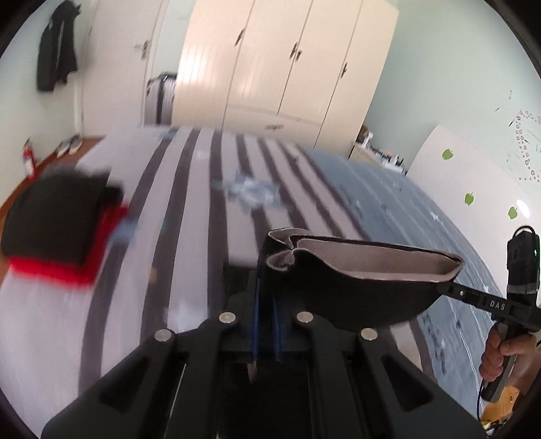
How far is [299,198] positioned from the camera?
61.7 centimetres

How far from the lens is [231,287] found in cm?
33.4

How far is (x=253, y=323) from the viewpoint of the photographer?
76mm

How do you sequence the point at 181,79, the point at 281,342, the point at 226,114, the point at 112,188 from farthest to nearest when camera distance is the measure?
the point at 226,114, the point at 181,79, the point at 112,188, the point at 281,342

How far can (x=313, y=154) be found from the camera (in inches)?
38.14

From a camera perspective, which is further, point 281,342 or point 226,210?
point 226,210

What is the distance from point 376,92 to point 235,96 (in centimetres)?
145.5

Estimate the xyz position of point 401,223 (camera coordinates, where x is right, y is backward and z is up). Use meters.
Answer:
(0.540, -0.699, -0.005)

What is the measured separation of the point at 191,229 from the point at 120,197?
0.566ft

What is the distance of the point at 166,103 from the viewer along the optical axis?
50.22 inches

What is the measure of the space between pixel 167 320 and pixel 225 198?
0.339 metres

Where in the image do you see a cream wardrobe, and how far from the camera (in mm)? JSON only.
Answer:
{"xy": [280, 61], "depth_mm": 1152}

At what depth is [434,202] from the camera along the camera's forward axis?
43.56 inches

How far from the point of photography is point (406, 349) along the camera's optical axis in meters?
0.289

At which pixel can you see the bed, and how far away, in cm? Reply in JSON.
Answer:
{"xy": [189, 216], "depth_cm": 44.0}

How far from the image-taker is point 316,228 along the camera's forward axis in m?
0.519

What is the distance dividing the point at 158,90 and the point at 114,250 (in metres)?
1.460

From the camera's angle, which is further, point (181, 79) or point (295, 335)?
point (181, 79)

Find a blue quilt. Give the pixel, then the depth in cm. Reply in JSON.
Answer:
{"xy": [405, 209], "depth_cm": 81.5}

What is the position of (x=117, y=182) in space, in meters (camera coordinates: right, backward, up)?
(-0.404, -0.455, 0.106)
